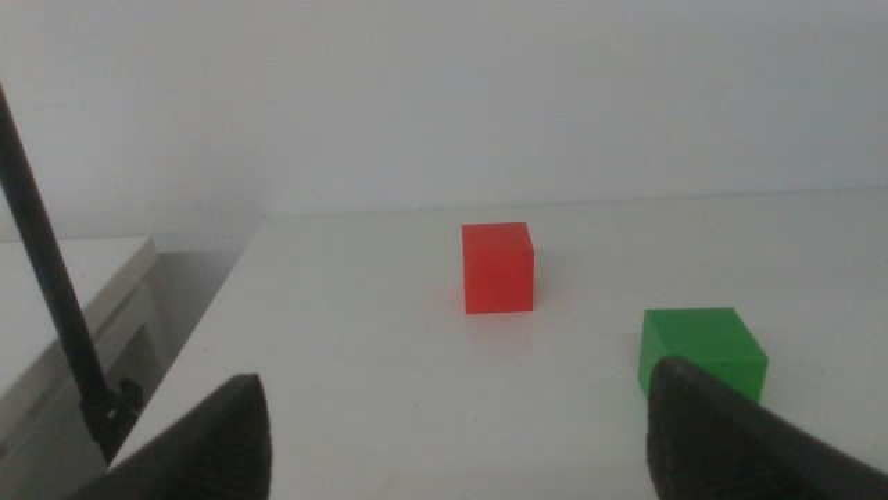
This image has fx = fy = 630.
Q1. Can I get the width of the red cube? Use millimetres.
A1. approximately 52 millimetres

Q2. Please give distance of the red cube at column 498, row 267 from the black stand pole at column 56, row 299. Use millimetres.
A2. approximately 297 millimetres

